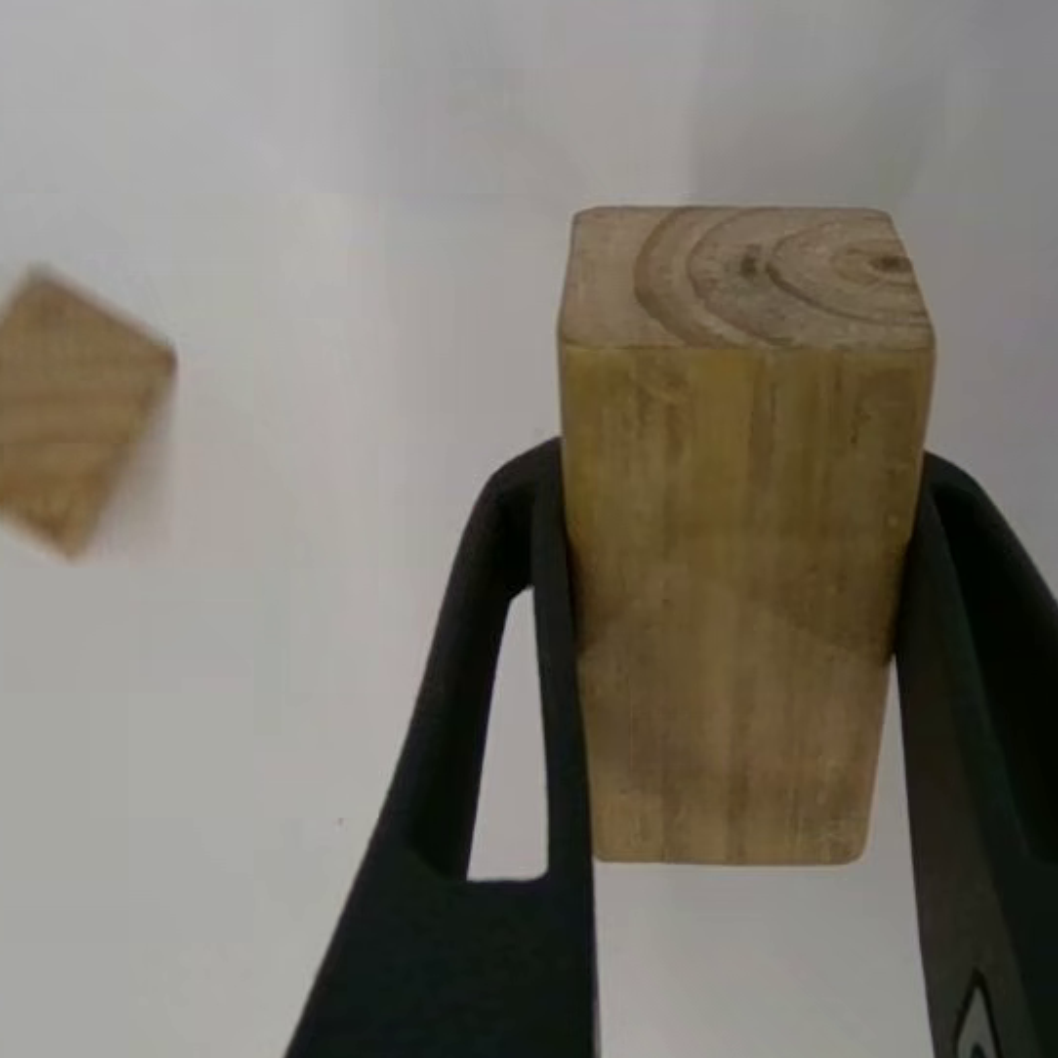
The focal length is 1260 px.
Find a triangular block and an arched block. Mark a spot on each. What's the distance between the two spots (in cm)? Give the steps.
Triangular block: pixel (41, 410), depth ≈ 18.9 cm
Arched block: pixel (744, 543), depth ≈ 10.9 cm
Offset in the image plane ≈ 10.1 cm
Depth offset = 18.9 - 10.9 = 8.0 cm
Straight-line distance = √(offset in the image plane² + depth offset²) = √(10.1² + 8.0²) = 12.9 cm
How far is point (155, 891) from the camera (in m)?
0.263
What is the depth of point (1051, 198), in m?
0.174
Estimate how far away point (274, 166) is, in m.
0.180
